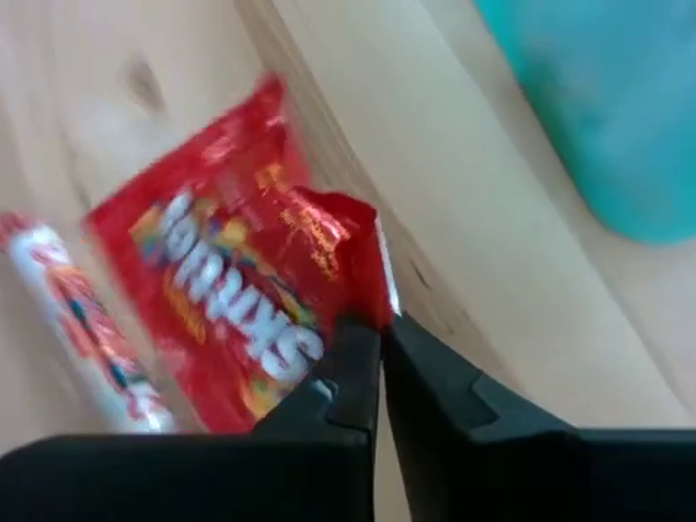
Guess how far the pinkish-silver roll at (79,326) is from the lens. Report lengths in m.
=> 0.121
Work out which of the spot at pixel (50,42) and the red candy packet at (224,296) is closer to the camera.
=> red candy packet at (224,296)
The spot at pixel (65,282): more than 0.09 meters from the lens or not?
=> yes
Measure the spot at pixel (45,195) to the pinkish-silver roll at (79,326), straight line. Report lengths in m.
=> 0.042
